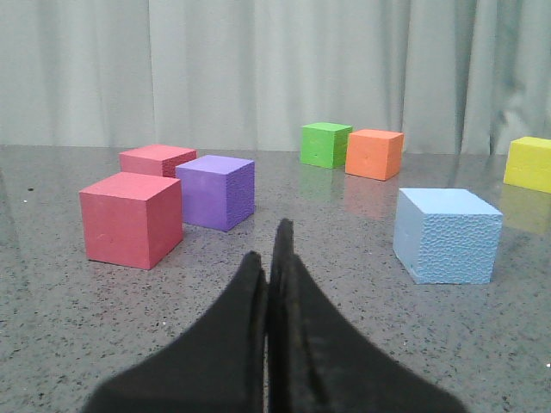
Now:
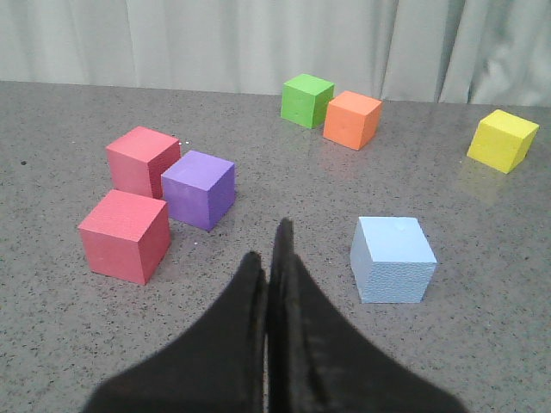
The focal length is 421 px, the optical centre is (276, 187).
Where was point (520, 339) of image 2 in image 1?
out of view
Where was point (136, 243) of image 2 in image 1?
[144, 203]
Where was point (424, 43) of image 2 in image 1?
[437, 93]
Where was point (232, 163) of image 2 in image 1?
[252, 161]
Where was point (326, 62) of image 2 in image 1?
[342, 116]
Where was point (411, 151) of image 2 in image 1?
[441, 180]
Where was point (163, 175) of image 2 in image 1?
[177, 167]
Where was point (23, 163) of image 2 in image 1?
[30, 189]
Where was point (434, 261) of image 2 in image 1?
[499, 215]
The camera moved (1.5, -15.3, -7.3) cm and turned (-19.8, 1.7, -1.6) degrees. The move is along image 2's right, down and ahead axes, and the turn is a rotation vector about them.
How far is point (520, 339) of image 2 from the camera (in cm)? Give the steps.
Same point in image 1: out of view, so can't triangulate
Depth ≈ 39.3 cm
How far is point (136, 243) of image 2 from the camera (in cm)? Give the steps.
Same point in image 1: (144, 203)
Lens distortion: small
Without the rotation = (144, 203) rotated by (19.8, -1.7, 1.6) degrees = (125, 48)
Parallax in y = 48 − 243 = -195 px
Pixels from centre = 48 − 187 = -139 px
Depth = (focal length × move down − pixels from centre × move ahead) / parallax = (421 × (-15.3) − (-139) × (-7.3)) / (-195) = (-6441.3 − 1014.7) / (-195) = -7456 / (-195) = 38.2 cm
